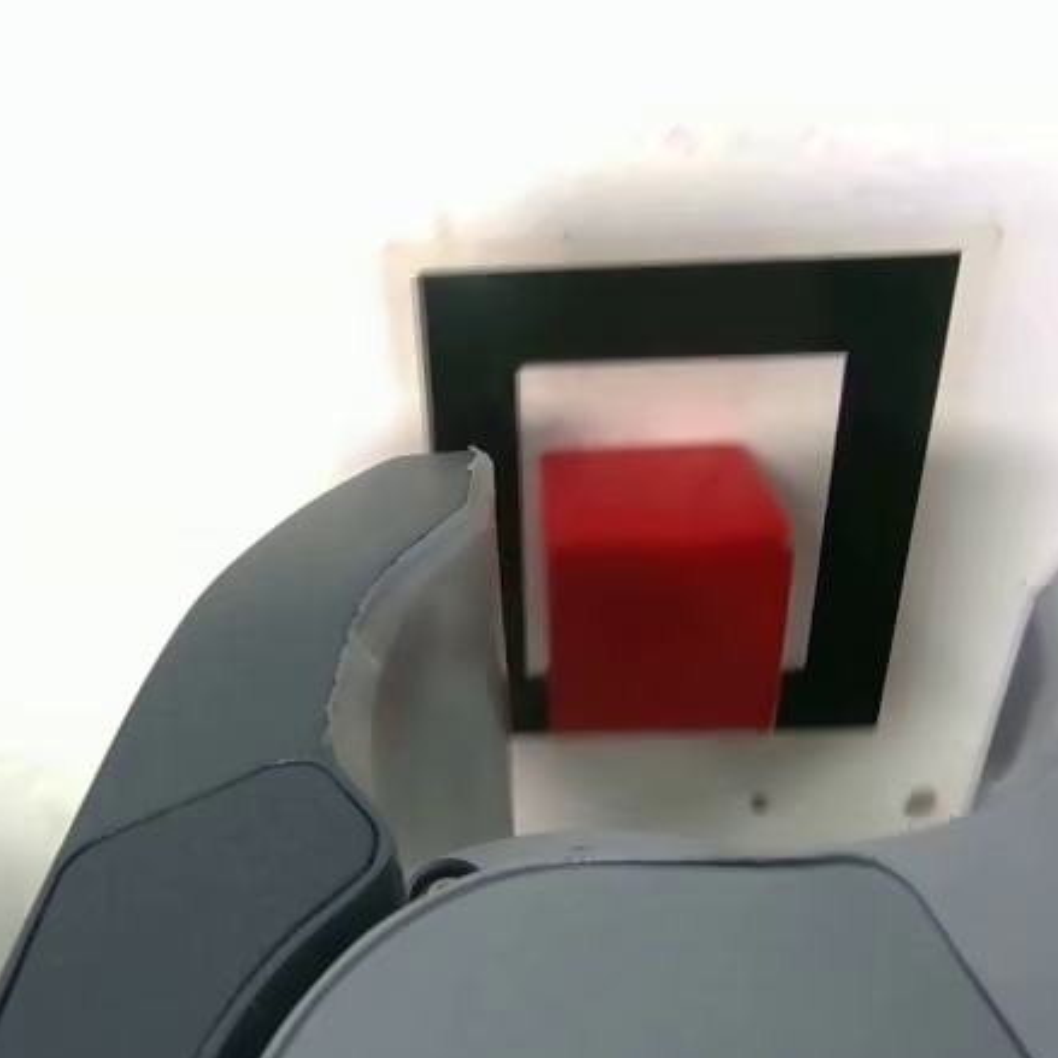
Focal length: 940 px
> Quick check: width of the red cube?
Somewhere near 4.1 cm.
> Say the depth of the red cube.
Roughly 15.7 cm.
